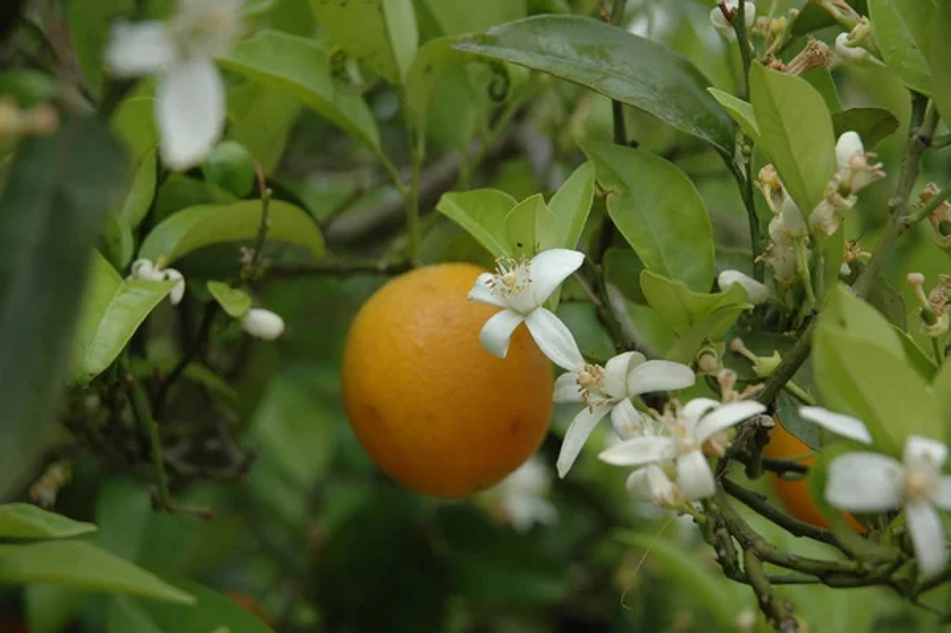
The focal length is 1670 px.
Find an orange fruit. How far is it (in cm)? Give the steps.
Location: (443, 386)
Edges: (385, 284), (496, 481)
Size in pixels = √((496 - 385)² + (481 - 284)²) = 226 px
Actual size ≈ 6.8 cm
Distance = focal length × actual size / size in pixels = 1670 × 6.8 / 226 = 50.2 cm
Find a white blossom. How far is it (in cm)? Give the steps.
Location: (612, 397)
Edges: (558, 456), (680, 364)
Size in pixels = √((680 - 558)² + (456 - 364)²) = 153 px
Actual size ≈ 4.1 cm
Distance = focal length × actual size / size in pixels = 1670 × 4.1 / 153 = 44.8 cm
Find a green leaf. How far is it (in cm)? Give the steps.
Location: (612, 70)
Edges: (466, 38), (729, 121)
Size in pixels = √((729 - 466)² + (121 - 38)²) = 276 px
Actual size ≈ 8.2 cm
Distance = focal length × actual size / size in pixels = 1670 × 8.2 / 276 = 49.6 cm
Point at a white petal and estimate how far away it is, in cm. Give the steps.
Location: (189, 111)
Edges: (181, 168), (197, 59)
Size in pixels = √((197 - 181)² + (168 - 59)²) = 110 px
Actual size ≈ 2.4 cm
Distance = focal length × actual size / size in pixels = 1670 × 2.4 / 110 = 36.4 cm
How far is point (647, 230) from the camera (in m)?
0.49
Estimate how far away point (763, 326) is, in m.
0.50
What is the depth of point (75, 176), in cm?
35.1
